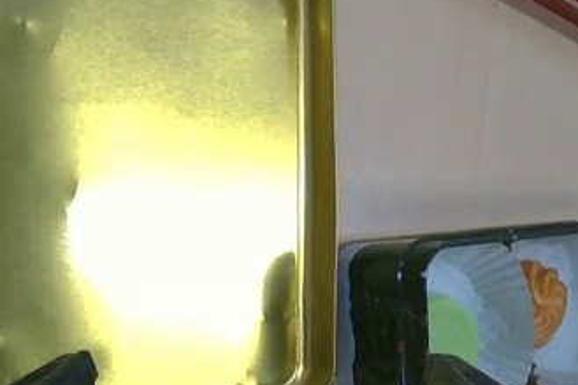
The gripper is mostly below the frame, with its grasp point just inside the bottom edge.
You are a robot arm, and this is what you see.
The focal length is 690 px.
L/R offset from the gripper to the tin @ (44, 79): Left 69 mm.
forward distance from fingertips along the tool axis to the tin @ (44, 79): 104 mm.
